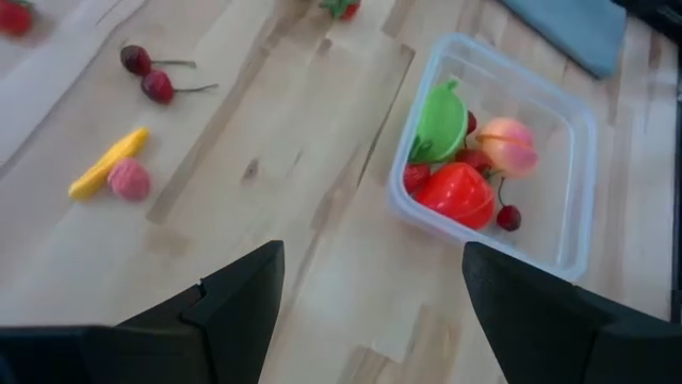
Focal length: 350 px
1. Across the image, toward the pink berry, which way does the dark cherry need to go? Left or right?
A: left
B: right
A
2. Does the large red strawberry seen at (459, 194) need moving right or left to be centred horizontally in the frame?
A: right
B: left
B
